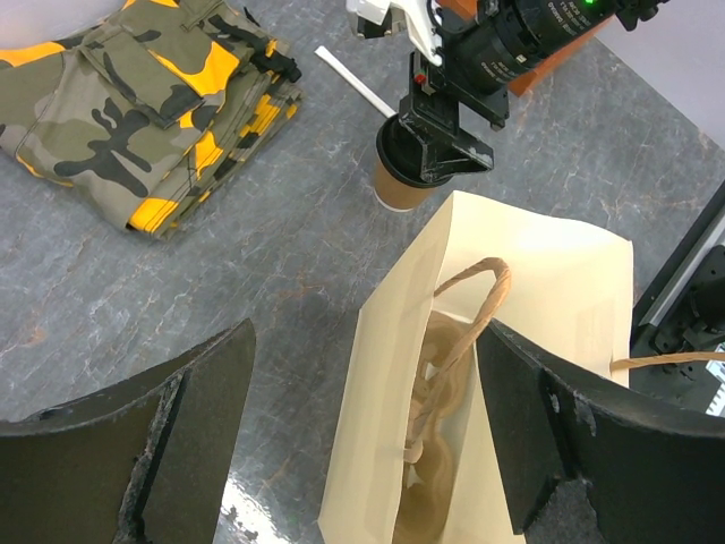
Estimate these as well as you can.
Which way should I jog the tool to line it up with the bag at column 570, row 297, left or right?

I'd say right.

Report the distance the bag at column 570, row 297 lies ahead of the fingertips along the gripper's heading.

3.1 in.

